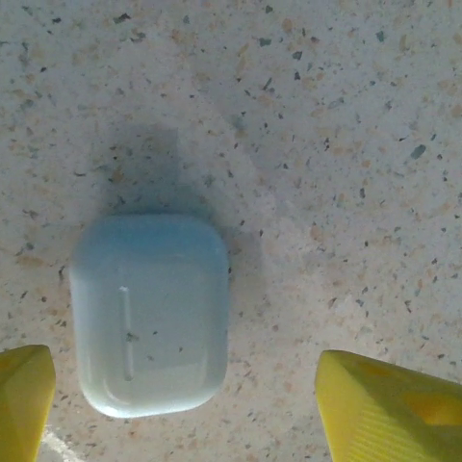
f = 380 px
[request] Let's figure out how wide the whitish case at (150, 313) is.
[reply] 4 cm
